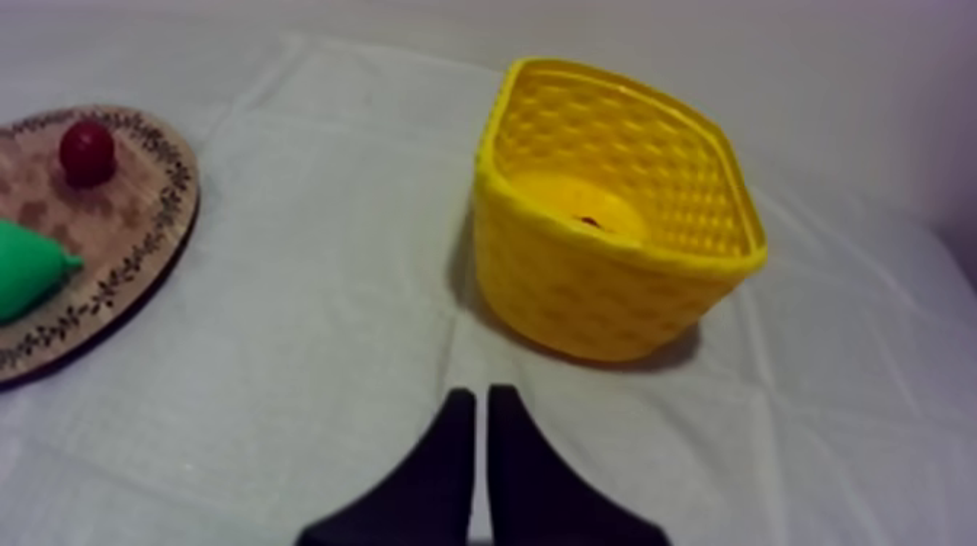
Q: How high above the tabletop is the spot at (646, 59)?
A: Approximately 2.5 inches
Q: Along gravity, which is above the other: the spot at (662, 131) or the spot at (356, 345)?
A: The spot at (662, 131)
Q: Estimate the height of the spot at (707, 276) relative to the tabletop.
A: Approximately 3.9 inches
